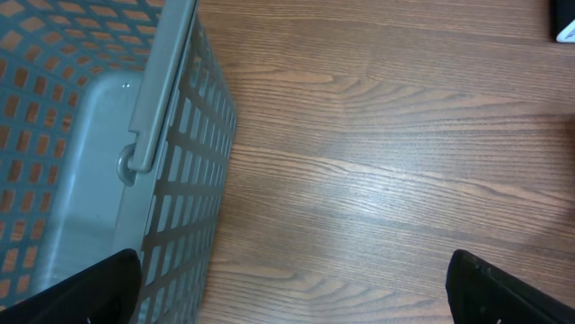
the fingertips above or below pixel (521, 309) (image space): Above.
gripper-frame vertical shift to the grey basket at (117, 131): Down by 7.9 cm.
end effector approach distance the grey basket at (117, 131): 34.4 cm.
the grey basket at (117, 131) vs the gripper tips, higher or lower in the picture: Higher.
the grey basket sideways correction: Left by 26.1 cm.
